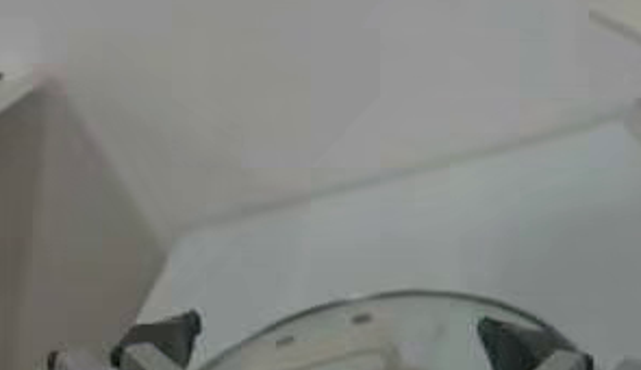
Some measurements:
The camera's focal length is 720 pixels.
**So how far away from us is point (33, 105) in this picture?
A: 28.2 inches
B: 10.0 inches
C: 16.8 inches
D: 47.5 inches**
A

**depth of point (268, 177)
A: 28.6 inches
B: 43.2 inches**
A

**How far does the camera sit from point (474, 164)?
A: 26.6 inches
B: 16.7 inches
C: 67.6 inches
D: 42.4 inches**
A

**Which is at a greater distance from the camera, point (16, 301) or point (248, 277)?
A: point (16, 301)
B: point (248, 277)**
A

